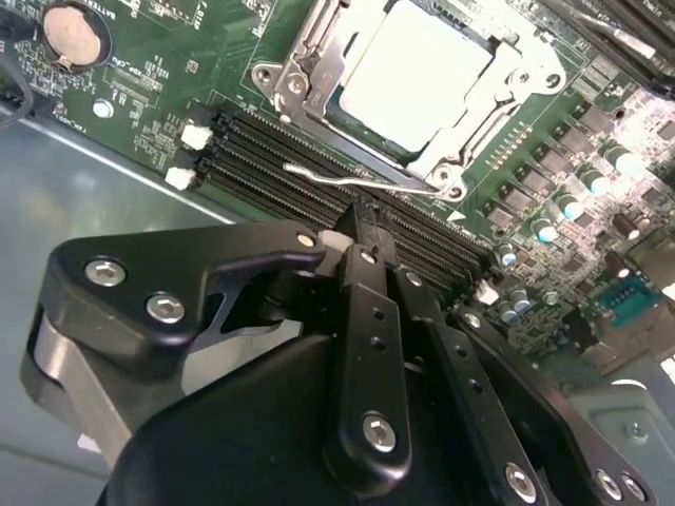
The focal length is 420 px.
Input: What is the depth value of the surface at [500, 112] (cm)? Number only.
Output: 16.0
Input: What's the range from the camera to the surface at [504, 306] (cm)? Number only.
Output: 21.8
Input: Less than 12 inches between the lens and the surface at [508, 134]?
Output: Yes
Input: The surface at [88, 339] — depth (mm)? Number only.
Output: 67
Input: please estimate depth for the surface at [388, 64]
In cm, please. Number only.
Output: 14.8
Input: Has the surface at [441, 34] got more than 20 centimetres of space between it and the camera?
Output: No
